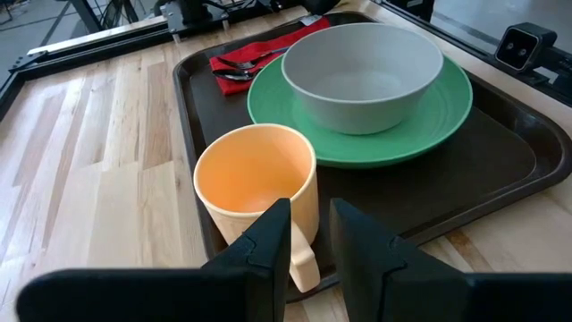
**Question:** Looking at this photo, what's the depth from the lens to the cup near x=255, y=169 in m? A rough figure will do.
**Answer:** Approximately 0.25 m.

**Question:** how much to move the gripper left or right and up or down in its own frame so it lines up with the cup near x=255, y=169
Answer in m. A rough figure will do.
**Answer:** 0.04 m to the left, then 0.04 m down.

